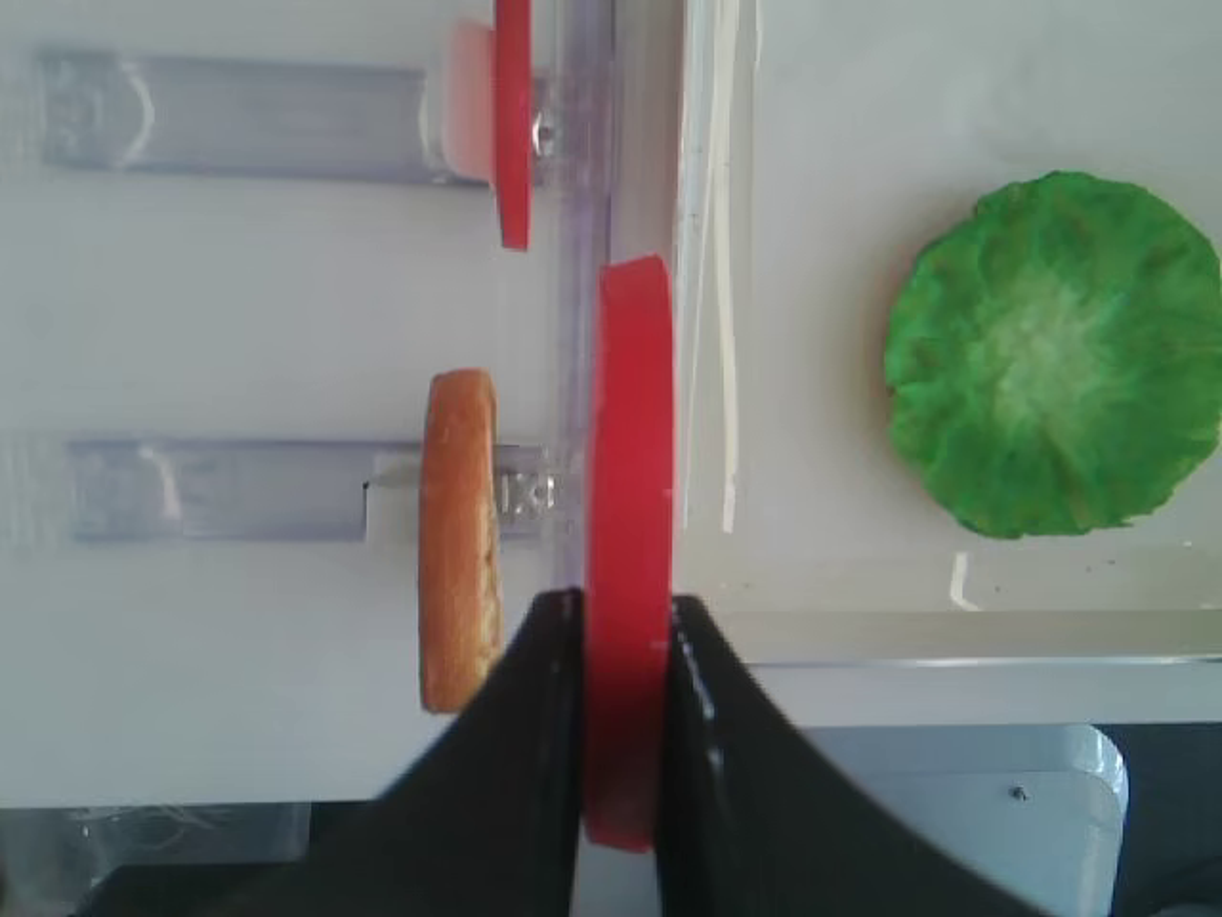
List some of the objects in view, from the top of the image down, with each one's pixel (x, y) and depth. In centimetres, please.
clear plastic tray: [827, 142]; 30.6 cm
clear plastic container: [243, 245]; 29.0 cm
green toy lettuce: [1053, 362]; 30.7 cm
orange brown toy slice: [459, 579]; 21.4 cm

